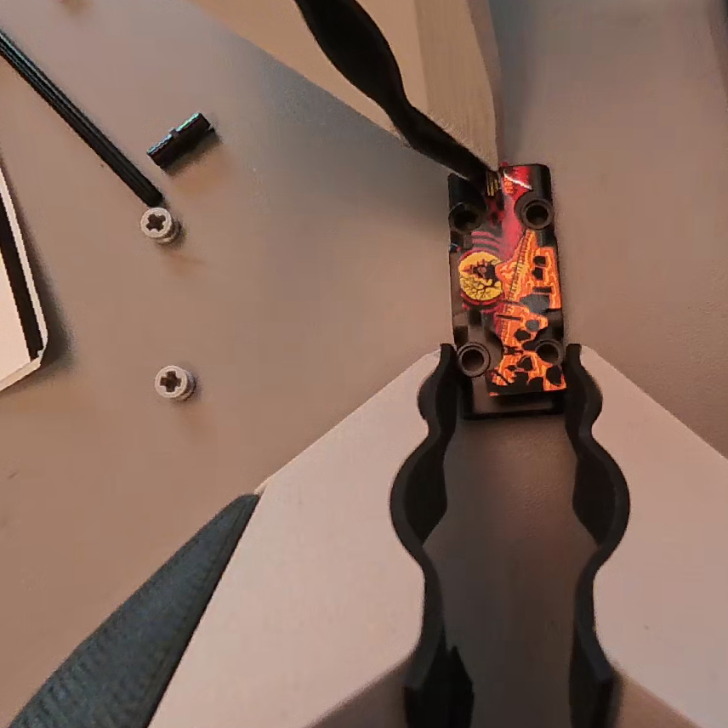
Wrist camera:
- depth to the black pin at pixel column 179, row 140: 18.0 centimetres
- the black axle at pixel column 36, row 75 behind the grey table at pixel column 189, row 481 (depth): 3.1 centimetres
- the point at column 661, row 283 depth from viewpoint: 14.8 centimetres
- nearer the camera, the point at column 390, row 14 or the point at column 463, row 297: the point at column 390, row 14
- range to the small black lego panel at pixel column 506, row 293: 14.3 centimetres
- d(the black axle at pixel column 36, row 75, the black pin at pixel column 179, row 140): 4.2 centimetres
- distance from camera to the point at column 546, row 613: 13.7 centimetres
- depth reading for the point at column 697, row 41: 15.9 centimetres
